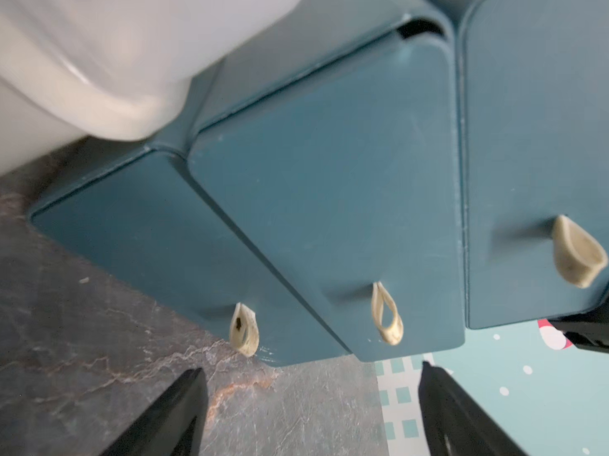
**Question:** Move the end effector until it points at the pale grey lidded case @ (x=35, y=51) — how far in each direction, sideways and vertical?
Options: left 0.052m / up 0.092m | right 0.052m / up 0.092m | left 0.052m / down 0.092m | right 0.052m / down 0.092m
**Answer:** left 0.052m / up 0.092m

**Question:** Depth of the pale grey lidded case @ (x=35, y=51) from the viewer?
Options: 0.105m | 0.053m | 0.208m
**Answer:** 0.053m

